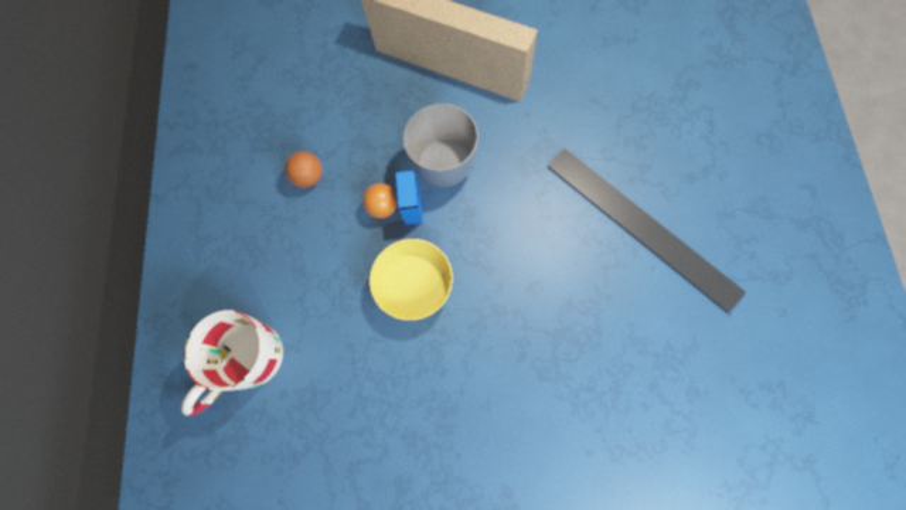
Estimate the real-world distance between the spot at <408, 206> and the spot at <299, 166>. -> 5.6 in
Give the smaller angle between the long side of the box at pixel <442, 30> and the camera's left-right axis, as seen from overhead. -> 24°
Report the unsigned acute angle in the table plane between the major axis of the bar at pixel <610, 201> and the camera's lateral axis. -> 44°
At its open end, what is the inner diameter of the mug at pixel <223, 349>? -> 2.9 in
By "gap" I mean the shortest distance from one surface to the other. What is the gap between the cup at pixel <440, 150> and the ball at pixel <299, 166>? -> 4.3 in
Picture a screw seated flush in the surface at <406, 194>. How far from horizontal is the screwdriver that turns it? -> 90°
